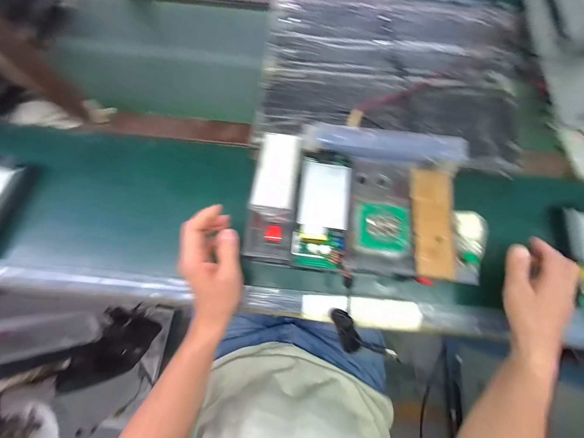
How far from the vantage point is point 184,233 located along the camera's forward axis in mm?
327

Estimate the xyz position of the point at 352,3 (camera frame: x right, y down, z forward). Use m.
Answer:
(0.129, -0.462, 0.538)

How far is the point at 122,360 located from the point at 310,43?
88.8 centimetres

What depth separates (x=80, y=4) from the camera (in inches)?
22.90

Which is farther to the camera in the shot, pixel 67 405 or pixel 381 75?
pixel 67 405

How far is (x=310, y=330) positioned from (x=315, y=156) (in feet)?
1.221

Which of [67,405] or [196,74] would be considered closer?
[196,74]

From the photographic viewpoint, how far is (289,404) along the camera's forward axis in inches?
15.83

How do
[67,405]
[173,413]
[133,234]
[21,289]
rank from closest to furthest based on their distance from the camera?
[173,413] → [21,289] → [133,234] → [67,405]

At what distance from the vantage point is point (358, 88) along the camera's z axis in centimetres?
47.8

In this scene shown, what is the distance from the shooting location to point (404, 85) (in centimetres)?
49.1

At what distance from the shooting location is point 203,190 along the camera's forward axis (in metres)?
0.670

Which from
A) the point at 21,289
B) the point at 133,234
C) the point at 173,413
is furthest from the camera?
the point at 133,234

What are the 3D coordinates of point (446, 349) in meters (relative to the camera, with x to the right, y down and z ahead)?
(0.644, 0.541, 1.045)

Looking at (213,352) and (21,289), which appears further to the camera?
(21,289)

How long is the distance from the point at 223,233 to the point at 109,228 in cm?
37.8

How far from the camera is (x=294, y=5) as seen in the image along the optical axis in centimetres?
53.0

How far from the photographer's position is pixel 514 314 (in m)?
0.343

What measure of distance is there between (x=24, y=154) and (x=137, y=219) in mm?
221

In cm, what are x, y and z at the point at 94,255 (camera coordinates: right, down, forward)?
(-42.8, 8.0, 54.5)

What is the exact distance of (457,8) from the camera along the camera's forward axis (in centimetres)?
56.3

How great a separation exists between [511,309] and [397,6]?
0.625 metres

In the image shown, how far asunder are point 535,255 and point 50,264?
0.839 metres
